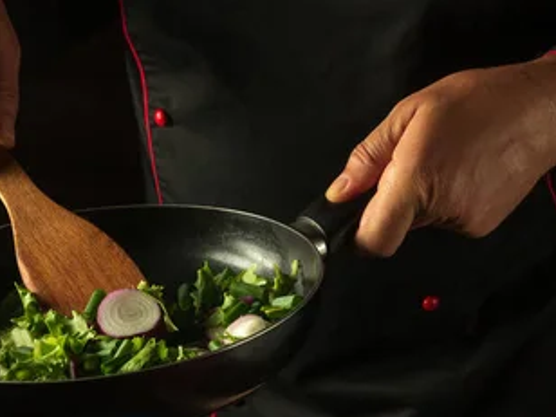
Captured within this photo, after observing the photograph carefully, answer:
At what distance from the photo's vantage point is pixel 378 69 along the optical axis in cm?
91

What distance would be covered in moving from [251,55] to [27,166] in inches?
21.7

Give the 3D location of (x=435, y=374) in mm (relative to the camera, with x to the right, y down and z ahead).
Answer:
(129, 136, 959)

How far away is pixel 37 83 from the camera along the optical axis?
1406 mm

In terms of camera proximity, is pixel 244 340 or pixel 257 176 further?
pixel 257 176

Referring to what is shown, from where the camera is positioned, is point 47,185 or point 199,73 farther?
point 47,185

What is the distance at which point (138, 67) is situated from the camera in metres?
1.03

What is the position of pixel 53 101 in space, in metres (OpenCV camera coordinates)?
(-0.27, -0.13, 1.41)

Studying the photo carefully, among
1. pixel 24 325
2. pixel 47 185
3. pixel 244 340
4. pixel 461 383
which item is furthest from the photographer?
pixel 47 185

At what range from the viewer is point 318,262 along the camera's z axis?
0.72m

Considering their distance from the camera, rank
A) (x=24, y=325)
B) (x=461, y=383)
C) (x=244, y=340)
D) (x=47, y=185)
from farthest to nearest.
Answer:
(x=47, y=185), (x=461, y=383), (x=24, y=325), (x=244, y=340)

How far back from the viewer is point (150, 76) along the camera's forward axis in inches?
39.7

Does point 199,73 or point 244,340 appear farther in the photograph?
point 199,73

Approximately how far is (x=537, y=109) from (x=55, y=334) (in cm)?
36

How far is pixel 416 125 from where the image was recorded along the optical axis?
2.40 feet

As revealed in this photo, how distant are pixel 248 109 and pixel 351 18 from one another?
12 centimetres

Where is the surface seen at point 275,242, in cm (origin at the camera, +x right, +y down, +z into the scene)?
(0, 2, 83)

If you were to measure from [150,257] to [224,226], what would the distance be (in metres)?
0.07

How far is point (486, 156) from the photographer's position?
29.4 inches

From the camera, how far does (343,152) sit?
95 centimetres

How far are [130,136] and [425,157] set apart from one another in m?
0.76

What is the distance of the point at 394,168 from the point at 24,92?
0.80 metres

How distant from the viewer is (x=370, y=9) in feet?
2.95
